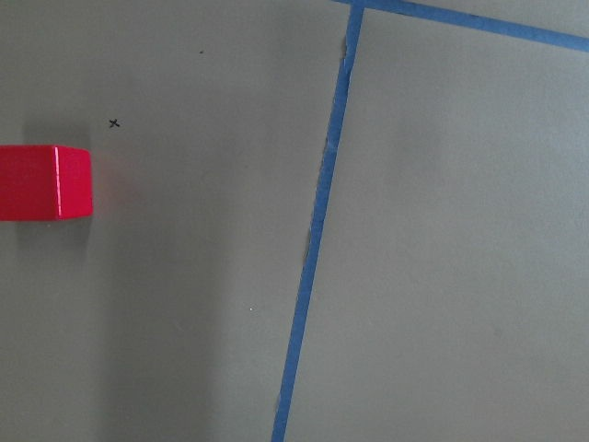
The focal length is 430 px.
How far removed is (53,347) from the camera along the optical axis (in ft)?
1.107

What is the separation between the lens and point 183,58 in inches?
12.65

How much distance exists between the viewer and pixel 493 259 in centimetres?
34.4

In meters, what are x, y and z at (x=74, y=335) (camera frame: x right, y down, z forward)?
(-0.176, 0.092, 0.337)

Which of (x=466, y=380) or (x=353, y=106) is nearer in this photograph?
(x=353, y=106)

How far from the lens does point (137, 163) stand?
0.328 m

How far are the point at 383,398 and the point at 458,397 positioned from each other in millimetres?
63

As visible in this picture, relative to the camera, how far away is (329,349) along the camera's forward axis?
345mm

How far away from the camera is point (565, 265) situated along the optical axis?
346mm

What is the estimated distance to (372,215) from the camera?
0.337m

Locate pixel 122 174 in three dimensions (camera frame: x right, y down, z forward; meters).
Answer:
(-0.133, -0.035, 0.328)

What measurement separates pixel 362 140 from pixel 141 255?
195 mm

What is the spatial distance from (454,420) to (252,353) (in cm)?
17.8

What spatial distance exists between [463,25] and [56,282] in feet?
1.225

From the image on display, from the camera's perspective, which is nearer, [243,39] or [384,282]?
[243,39]

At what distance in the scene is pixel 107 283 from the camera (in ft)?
1.099

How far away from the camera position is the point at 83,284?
33.4 cm

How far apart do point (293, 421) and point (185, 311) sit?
0.126 metres

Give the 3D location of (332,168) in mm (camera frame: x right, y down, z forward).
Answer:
(29, -40, 332)

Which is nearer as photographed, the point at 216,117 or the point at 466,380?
the point at 216,117

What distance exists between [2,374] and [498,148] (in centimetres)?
43.3
